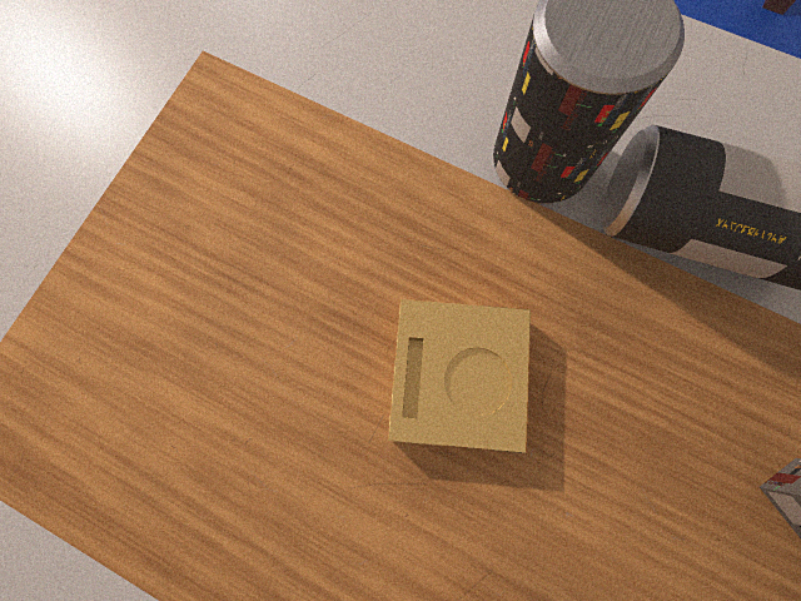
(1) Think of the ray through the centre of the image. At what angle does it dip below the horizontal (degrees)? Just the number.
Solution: 77
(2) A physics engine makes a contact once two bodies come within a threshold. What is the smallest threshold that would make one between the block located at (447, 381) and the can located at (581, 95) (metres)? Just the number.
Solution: 0.075
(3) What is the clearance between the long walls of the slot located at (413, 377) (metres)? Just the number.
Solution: 0.008
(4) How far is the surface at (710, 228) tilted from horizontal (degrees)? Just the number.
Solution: 53
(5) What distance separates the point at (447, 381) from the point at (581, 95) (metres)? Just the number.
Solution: 0.160
